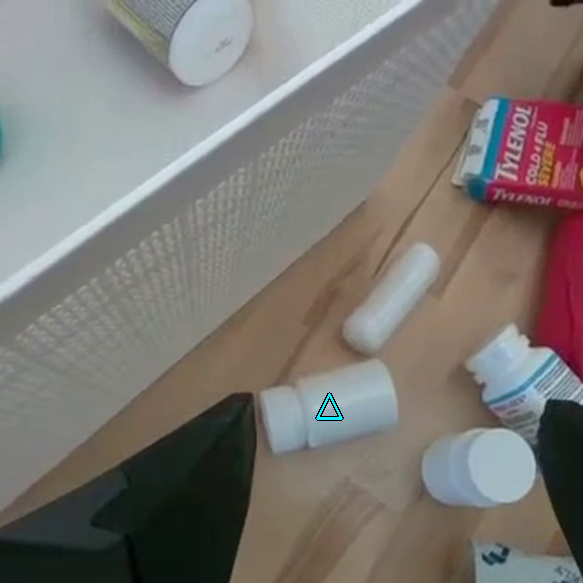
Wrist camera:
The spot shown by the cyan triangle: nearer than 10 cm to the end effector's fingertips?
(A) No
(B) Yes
A
